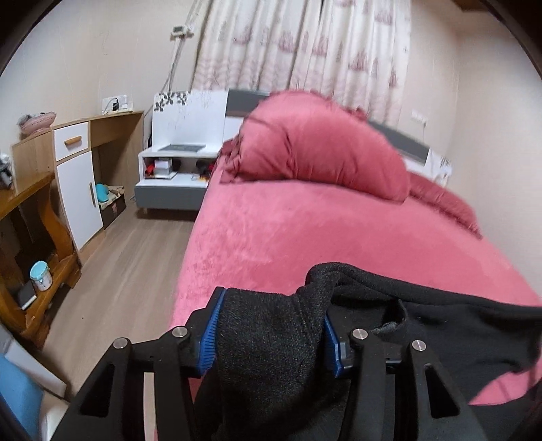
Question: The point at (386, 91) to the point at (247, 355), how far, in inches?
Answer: 78.5 inches.

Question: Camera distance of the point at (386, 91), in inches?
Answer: 48.7 inches.

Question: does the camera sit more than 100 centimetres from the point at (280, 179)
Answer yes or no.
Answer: No.

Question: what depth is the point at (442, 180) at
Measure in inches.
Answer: 65.6 inches.

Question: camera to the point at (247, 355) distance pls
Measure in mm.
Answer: 83 millimetres.

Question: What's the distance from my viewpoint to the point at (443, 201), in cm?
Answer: 94.8 centimetres.

